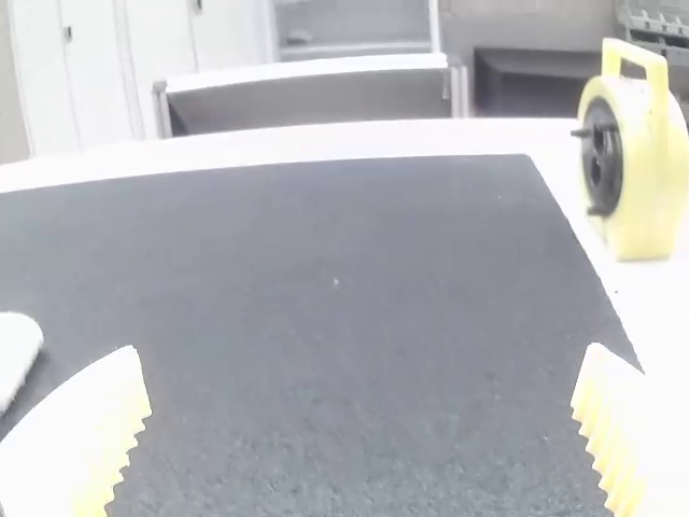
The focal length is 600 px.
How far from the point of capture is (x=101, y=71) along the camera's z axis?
3.579m

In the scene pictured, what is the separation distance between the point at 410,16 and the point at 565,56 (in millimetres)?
1086

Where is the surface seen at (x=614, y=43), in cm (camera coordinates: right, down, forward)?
(30.9, -26.7, 58.9)

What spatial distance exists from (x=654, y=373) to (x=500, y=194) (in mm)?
359

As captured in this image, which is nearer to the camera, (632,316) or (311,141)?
(632,316)

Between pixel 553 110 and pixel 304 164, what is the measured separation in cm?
250.9

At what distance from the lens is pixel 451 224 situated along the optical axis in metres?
0.649

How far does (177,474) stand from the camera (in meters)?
0.345

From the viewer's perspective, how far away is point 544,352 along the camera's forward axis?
1.417ft

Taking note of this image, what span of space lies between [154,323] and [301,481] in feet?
0.780

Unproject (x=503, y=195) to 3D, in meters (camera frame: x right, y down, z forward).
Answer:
(0.187, -0.092, 0.714)

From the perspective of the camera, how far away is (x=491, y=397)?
39.4cm

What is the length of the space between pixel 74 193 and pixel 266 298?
520 millimetres

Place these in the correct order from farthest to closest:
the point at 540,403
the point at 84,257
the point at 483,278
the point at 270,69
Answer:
the point at 270,69 → the point at 84,257 → the point at 483,278 → the point at 540,403

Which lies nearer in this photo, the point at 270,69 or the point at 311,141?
the point at 311,141

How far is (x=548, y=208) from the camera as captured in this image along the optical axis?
67.3 cm

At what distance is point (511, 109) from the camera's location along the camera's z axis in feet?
9.833

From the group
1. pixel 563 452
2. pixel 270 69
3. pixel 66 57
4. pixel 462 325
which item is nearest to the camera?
pixel 563 452

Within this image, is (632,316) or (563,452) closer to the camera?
(563,452)

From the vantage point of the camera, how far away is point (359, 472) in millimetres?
344

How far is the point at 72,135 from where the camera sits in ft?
12.603

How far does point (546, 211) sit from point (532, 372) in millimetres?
306

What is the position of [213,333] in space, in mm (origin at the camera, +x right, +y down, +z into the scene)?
(-116, 53, 488)
